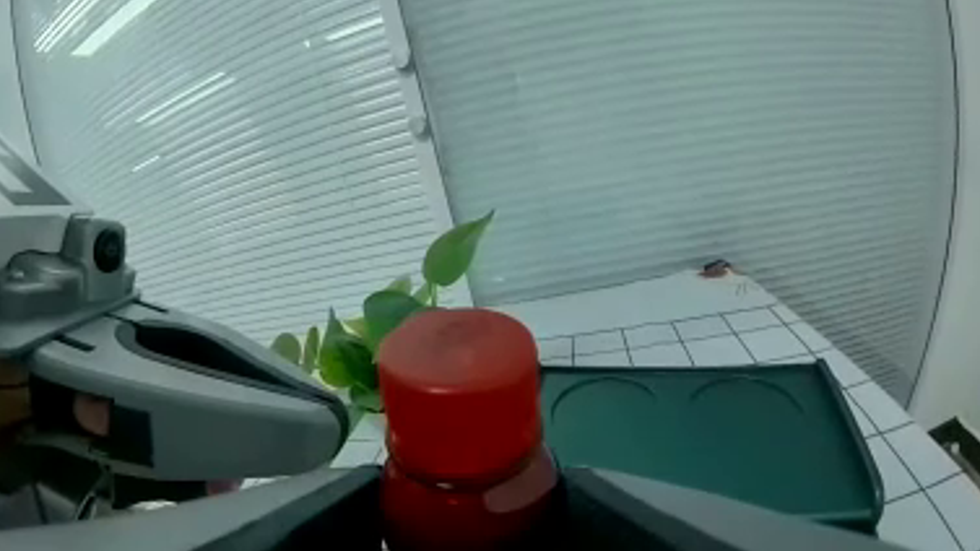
From the look of it, the potted leafy plant is 0.342 m from the camera.
Measured from the camera, the small bottle is 0.084 m away.
The vector from the red cap at (458, 370) to the potted leafy plant at (339, 352) has a length of 0.291 m.
To fit around the red cap, the fingers should spread 0.033 m.
The red cap lies at roughly 0.080 m from the camera.
